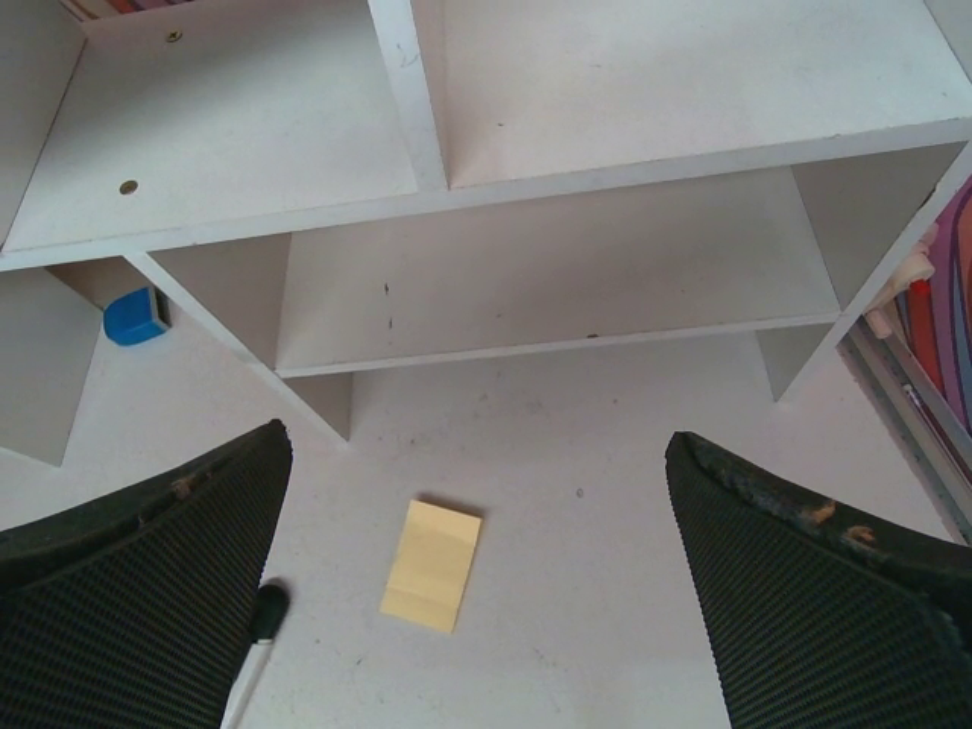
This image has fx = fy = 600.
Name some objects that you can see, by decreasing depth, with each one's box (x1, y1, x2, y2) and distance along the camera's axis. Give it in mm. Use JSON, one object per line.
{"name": "blue plastic object", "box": [103, 287, 170, 346], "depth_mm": 516}
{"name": "yellow sticky note pad", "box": [380, 501, 481, 633], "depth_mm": 398}
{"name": "white shelf unit", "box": [0, 0, 972, 437], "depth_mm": 227}

